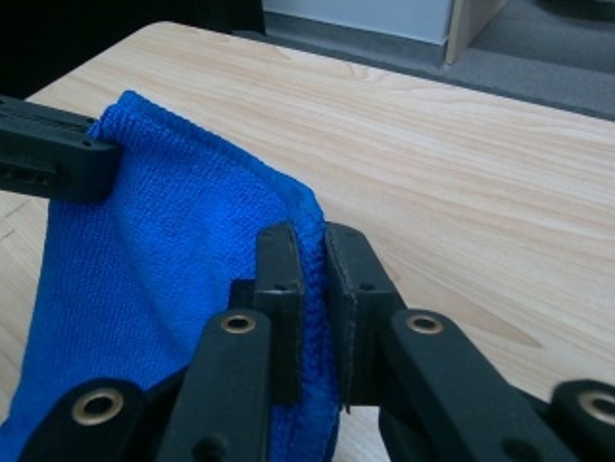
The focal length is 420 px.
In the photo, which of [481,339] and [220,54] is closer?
[481,339]

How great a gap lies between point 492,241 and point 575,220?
0.050 m

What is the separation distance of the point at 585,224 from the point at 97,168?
0.255 meters

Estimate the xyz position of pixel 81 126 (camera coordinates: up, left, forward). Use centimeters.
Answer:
(3.5, 7.5, 13.2)

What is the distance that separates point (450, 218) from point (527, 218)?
0.043 meters

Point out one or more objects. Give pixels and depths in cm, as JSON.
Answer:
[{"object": "cloth", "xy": [156, 239], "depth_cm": 12.3}]

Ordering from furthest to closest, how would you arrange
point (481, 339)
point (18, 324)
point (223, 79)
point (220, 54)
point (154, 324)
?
point (220, 54) → point (223, 79) → point (18, 324) → point (481, 339) → point (154, 324)

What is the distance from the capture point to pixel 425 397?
57mm

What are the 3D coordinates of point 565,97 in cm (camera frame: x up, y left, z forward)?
(38.3, -73.6, 125.5)

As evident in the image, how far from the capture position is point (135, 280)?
12.9 centimetres

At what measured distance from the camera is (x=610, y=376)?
0.195 meters

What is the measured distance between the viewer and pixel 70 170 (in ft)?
0.417

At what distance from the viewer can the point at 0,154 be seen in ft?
0.388

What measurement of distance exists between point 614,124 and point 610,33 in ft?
4.855

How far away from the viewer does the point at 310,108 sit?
346 millimetres

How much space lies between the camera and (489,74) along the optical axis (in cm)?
136.5

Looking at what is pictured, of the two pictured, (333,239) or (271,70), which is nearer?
(333,239)

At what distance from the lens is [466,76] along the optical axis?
1.373 m
